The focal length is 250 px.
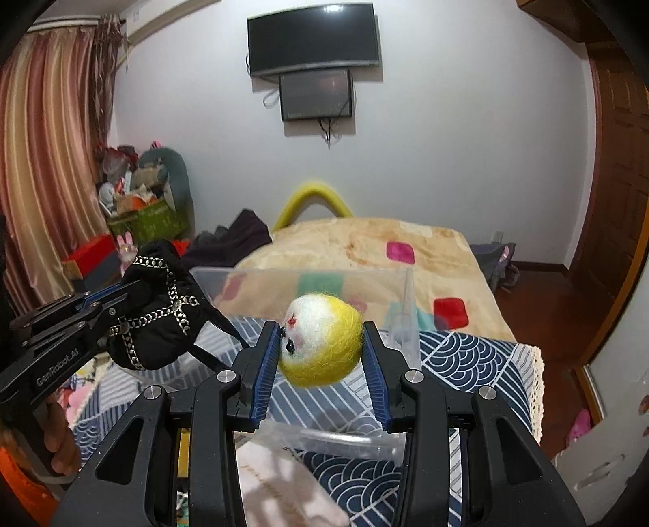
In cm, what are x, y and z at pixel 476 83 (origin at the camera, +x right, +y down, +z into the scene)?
(91.6, -107.1, 91.7)

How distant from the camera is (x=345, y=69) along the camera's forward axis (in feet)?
3.282

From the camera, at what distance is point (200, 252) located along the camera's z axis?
86.4 cm

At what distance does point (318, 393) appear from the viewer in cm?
20.8

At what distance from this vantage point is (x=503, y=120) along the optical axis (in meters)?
0.990

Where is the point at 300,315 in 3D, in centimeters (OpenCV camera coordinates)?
(-0.8, 2.1, 11.2)

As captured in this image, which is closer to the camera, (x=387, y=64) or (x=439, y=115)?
(x=387, y=64)

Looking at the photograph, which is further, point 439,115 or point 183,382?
point 439,115

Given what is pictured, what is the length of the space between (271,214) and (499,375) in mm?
1579

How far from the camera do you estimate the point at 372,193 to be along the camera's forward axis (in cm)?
143.1

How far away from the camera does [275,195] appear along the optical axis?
153.3cm

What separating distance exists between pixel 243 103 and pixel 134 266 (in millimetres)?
1481

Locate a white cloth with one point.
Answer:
[283,486]

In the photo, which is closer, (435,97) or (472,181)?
(435,97)

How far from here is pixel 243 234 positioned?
82.6 cm

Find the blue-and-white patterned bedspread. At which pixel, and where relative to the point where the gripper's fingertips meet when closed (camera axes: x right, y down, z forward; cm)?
(458, 364), offset (13.7, 5.7, 7.5)

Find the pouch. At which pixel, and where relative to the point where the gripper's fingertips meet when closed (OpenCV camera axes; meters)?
(154, 311), offset (-0.132, -0.002, 0.040)

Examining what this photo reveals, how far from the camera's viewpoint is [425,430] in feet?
0.168

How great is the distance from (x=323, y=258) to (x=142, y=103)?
1891 mm

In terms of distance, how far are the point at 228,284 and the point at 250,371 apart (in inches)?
8.66

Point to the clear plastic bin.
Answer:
(306,288)
